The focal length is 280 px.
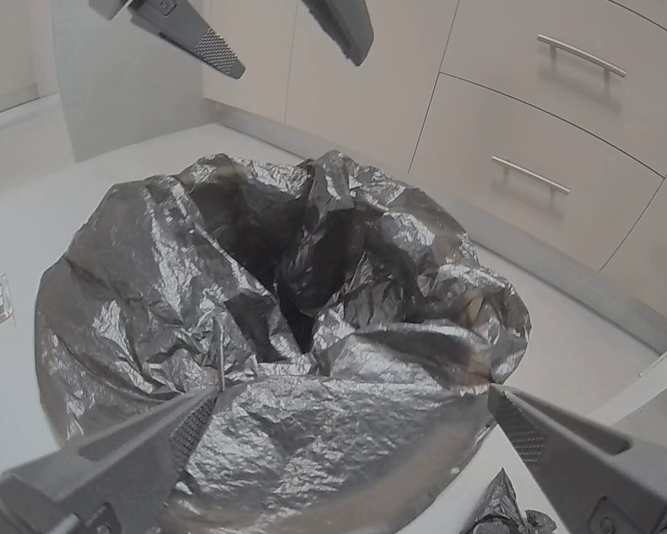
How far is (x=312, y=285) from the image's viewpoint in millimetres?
186

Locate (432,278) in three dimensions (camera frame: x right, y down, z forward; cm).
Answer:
(4.8, 0.6, 13.3)

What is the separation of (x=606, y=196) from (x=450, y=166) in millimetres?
304

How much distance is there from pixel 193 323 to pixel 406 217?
11.7 centimetres

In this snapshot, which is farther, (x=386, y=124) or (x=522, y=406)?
(x=386, y=124)

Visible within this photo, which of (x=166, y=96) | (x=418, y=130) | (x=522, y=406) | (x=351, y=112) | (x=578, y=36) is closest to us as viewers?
(x=522, y=406)

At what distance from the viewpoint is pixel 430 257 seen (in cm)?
13.5

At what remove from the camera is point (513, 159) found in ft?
1.464

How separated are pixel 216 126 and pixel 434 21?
32.98 inches

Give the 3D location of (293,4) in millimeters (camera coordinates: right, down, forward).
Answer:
(-103, -617, 515)

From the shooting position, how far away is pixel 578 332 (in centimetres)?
47.1

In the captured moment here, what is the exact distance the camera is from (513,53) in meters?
0.348

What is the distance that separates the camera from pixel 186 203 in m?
0.164

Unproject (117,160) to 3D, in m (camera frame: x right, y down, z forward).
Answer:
(-0.637, -0.301, 0.685)

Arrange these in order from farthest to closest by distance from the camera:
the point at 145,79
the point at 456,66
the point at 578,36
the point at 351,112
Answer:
1. the point at 145,79
2. the point at 351,112
3. the point at 456,66
4. the point at 578,36

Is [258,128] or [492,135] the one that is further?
[258,128]

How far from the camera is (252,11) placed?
57.9cm

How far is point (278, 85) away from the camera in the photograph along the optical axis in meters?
0.667

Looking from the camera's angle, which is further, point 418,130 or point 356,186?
point 418,130

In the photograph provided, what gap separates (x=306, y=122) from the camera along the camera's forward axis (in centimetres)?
67.9

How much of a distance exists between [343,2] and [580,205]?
56.2 cm

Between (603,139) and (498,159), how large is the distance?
0.633 ft
